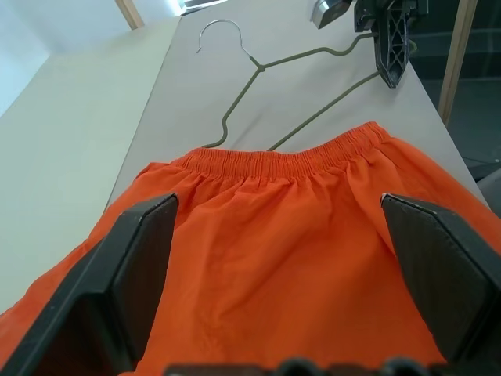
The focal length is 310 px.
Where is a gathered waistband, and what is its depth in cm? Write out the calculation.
Location: (272, 164)
Edges: (194, 170), (381, 142)
Size in pixels = √((381 - 194)² + (170 - 142)²) = 189 px
Physical size ≈ 18.1 cm
Depth = focal length × physical size / size in pixels = 310 × 18.1 / 189 = 29.7 cm
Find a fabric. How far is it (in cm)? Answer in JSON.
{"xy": [284, 270], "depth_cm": 23.6}
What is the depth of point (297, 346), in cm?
20.5
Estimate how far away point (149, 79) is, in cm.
56.4
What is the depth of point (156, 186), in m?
0.31
